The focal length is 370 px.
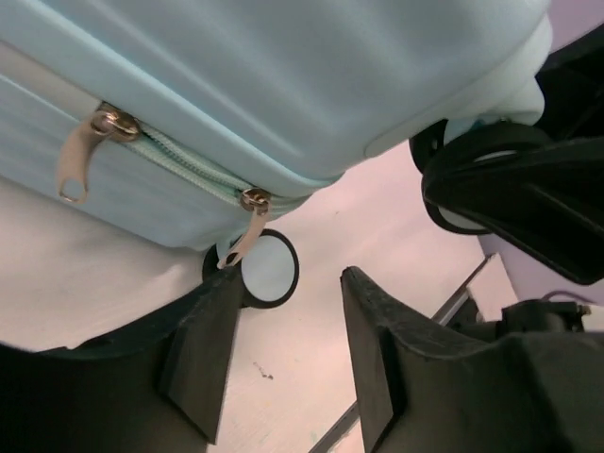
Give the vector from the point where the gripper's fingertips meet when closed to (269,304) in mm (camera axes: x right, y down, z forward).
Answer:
(-18, 34, 104)

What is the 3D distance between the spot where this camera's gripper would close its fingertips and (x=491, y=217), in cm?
8.8

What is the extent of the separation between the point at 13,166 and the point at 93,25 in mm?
114

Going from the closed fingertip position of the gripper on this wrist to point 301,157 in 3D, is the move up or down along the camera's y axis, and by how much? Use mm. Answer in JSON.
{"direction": "up", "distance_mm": 45}

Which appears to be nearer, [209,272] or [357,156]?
[357,156]

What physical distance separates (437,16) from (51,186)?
0.20 m

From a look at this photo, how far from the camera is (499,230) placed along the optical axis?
0.512 ft

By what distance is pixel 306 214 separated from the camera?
36.9 cm

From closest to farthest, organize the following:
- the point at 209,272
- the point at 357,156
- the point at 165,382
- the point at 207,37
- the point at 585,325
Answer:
the point at 165,382 < the point at 207,37 < the point at 357,156 < the point at 209,272 < the point at 585,325

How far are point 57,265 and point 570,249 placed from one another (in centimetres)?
25.8

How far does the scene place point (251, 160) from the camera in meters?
0.15

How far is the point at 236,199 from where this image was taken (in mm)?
164

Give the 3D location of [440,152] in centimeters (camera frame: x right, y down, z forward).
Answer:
(5.6, -3.3, 15.1)

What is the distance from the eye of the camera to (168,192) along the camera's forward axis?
0.589 feet

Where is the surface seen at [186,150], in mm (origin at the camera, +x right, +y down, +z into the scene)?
(-47, -32, 147)

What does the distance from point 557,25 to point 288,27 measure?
2.237ft

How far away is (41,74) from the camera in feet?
0.41

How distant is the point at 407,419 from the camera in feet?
0.21

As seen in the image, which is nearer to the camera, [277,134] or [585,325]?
[277,134]

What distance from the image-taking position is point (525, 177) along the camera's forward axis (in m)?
0.14

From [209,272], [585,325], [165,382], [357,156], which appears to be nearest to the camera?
[165,382]

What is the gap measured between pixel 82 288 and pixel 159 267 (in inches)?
1.89

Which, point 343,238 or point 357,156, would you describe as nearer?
point 357,156

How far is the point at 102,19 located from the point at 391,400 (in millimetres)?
128

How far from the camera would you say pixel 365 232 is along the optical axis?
1.417 ft

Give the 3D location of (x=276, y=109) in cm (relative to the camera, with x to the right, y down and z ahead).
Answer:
(-0.9, -4.2, 12.5)

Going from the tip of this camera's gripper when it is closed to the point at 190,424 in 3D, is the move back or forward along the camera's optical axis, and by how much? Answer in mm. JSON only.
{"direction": "back", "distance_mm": 61}
